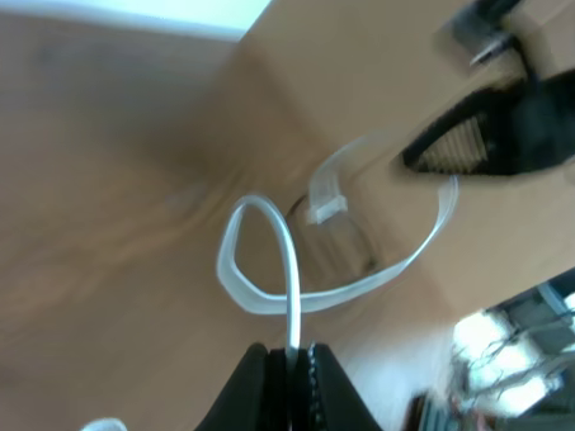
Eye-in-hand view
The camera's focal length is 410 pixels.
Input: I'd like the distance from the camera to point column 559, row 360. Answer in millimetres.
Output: 2494 mm
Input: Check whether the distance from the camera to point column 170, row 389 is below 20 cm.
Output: no
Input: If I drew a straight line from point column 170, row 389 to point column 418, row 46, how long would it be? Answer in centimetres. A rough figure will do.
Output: 74 cm
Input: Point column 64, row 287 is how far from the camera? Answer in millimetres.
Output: 348 mm
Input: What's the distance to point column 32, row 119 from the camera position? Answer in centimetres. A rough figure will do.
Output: 42 cm
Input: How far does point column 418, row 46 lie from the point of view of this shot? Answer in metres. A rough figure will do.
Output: 0.80 m
